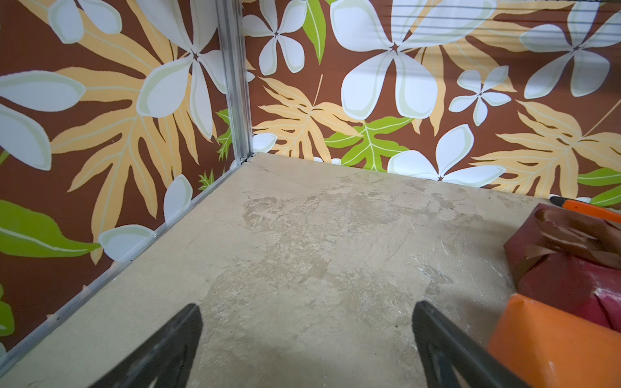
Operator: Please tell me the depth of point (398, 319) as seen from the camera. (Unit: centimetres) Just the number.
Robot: 21.6
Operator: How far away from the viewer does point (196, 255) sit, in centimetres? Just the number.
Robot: 27.1
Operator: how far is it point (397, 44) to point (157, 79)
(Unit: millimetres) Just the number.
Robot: 404
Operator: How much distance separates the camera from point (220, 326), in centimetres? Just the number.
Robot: 20.4
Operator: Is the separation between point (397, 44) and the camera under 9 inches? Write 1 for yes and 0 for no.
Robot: 0
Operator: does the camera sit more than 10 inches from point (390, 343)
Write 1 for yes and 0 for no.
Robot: 0
